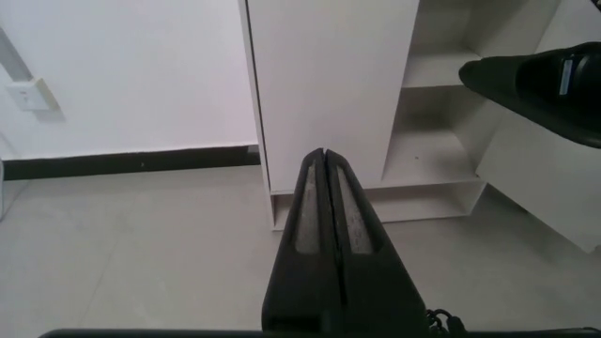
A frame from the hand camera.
Operator: I want to know how far point (x=383, y=141) is from the camera. Use a full sentence.
Robot: Looking through the camera, point (x=383, y=141) is about 503 mm away.
Operator: Is point (x=164, y=202) or is point (x=75, y=37) the farther one from the camera? Use a full sentence.
Robot: Out of point (x=164, y=202) and point (x=75, y=37), the one further from the camera is point (x=164, y=202).
Operator: Which is closest to the camera between point (x=138, y=286) and point (x=535, y=169)? Use a full sentence.
Robot: Of point (x=138, y=286) and point (x=535, y=169), the camera is closer to point (x=535, y=169).
Operator: Point (x=78, y=284) vs point (x=508, y=124), which is nearer the lens? Use a full sentence.
Robot: Of point (x=78, y=284) and point (x=508, y=124), the lower depth value goes to point (x=508, y=124).
